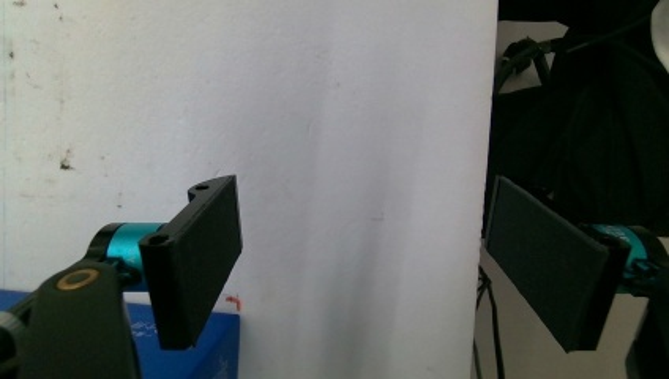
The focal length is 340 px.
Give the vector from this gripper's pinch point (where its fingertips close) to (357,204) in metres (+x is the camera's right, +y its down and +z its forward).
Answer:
(0.004, 0.001, 0.092)

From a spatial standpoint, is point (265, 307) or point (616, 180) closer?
point (265, 307)

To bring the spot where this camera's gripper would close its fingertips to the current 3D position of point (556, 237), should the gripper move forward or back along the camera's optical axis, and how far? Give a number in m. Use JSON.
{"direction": "back", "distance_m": 0.037}

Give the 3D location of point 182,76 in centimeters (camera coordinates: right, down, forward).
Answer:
(-9.3, -6.9, 20.7)

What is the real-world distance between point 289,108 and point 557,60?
0.942 ft

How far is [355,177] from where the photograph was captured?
0.670 feet

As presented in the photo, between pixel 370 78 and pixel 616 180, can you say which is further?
pixel 616 180

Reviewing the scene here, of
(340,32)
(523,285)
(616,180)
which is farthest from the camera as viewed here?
(616,180)

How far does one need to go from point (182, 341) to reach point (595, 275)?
85mm

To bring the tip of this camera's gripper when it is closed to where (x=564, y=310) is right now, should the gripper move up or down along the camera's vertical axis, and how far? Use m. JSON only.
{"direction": "down", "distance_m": 0.019}

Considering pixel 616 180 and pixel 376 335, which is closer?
pixel 376 335

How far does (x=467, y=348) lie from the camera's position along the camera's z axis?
207mm

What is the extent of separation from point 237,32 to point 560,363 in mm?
985

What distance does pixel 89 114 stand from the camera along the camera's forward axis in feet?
0.70

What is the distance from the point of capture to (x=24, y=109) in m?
0.21

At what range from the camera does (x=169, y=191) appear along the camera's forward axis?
0.694 feet

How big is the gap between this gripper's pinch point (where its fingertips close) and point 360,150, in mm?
95

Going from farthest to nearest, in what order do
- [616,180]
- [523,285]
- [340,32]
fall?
[616,180], [340,32], [523,285]

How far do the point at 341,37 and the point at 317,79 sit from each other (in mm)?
28

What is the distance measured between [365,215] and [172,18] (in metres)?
0.17

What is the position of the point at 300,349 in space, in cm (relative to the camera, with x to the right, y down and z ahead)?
(-2.1, 9.9, 21.2)

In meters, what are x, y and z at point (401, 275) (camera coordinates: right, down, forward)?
(0.040, 0.052, 0.206)

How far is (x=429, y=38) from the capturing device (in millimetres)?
197

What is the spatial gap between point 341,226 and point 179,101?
12.5 cm

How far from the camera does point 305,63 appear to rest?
20.2 centimetres

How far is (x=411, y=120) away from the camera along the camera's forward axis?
7.90 inches

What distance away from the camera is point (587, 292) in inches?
2.65
